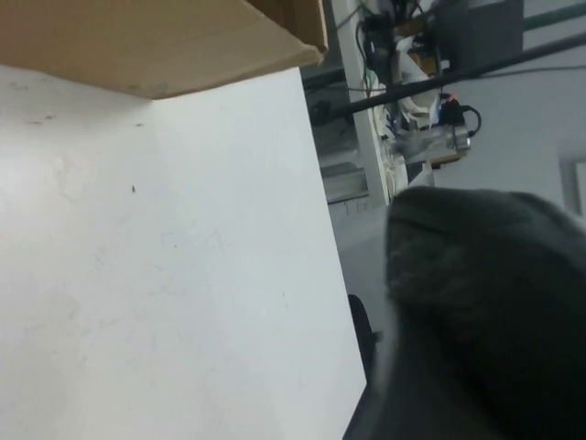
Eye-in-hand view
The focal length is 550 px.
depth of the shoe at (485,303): 0.10 meters.
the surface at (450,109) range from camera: 2.21 meters.
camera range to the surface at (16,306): 0.25 meters.
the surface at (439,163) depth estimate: 2.64 meters.
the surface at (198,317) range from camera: 0.39 meters.
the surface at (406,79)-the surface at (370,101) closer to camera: The surface at (370,101).
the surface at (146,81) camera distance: 0.33 meters.
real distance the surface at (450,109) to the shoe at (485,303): 2.24 meters.
